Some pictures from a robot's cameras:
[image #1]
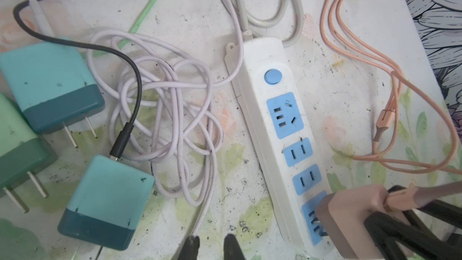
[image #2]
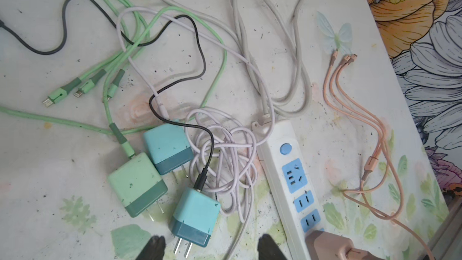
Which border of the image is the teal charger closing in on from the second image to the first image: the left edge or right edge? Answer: left edge
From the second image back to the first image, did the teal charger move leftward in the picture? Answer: yes
